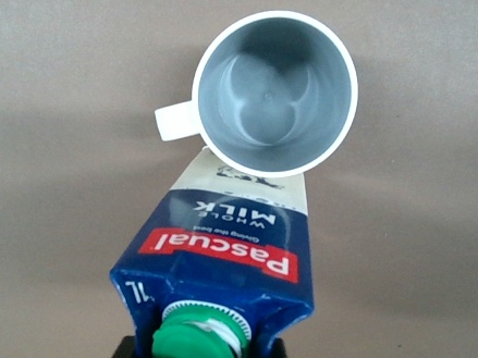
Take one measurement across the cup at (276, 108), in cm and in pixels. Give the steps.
True span ≈ 8.0 cm
Edge pixels: (204, 51), (332, 153)
Apparent span = √((332 − 204)² + (153 − 51)²) = 164 px
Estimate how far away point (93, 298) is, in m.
0.359
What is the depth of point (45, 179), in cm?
33.0
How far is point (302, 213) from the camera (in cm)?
20.0
